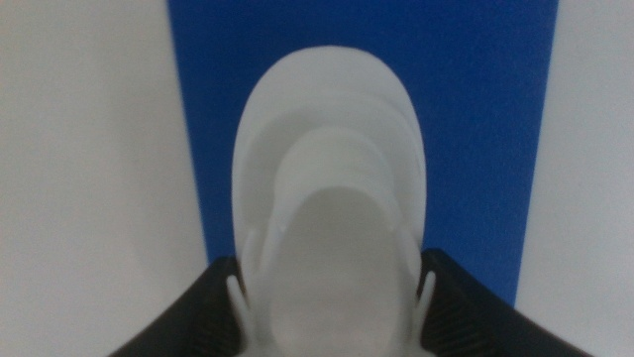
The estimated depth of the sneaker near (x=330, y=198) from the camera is 5.2 inches.
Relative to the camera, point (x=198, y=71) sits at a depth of 5.7 inches.
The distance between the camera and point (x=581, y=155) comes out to 5.5 inches.
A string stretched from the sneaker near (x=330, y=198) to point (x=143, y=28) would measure 3.1 inches.
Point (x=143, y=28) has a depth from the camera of 5.5 inches.
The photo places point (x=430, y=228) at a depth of 6.1 inches.
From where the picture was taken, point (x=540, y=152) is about 5.6 inches away.
